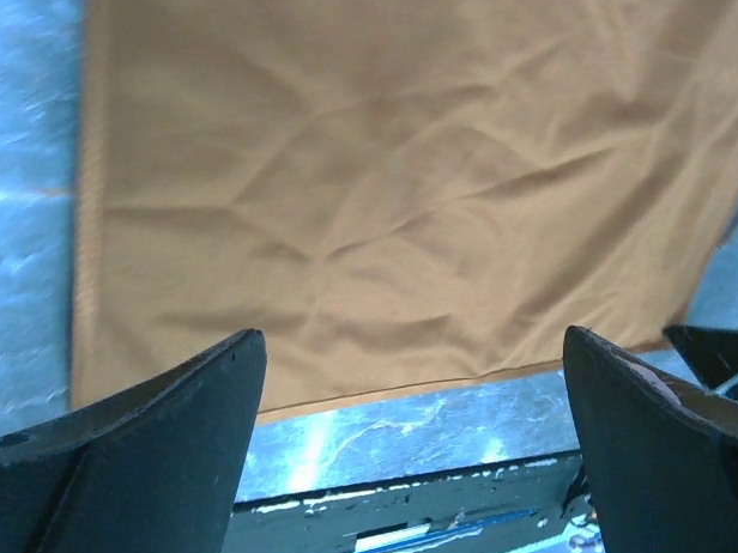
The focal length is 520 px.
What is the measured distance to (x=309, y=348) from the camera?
272 millimetres

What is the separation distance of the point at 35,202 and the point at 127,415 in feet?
0.43

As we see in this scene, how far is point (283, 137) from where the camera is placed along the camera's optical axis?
21.6 centimetres

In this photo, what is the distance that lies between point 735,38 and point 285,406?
1.209ft

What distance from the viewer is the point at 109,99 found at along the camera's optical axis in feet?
0.60

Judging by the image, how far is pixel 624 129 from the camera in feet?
1.01

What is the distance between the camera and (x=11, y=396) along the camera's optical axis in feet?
0.70

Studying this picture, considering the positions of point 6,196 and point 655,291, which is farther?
point 655,291

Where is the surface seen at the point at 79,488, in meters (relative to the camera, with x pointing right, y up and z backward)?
(-0.038, -0.028, -0.071)

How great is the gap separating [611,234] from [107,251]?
0.31 meters

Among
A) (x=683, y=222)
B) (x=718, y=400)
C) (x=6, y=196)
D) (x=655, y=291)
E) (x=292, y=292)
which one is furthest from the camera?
(x=655, y=291)

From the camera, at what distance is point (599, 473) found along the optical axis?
11.4 cm

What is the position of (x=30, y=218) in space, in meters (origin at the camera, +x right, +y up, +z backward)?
(-0.116, 0.020, -0.189)

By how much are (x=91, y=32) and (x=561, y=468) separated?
1.591 feet

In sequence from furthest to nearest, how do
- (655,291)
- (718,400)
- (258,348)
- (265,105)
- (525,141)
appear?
(655,291)
(525,141)
(265,105)
(258,348)
(718,400)

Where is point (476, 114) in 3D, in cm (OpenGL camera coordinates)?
(5.4, 8.1, -25.3)

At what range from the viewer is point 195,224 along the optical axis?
0.708 ft

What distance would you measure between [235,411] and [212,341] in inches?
4.83

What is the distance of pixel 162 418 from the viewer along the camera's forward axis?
0.304ft

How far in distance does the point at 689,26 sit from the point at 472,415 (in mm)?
290

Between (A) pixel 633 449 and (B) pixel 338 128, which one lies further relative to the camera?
(B) pixel 338 128

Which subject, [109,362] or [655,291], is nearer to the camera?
[109,362]

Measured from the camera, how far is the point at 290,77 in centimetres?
20.6
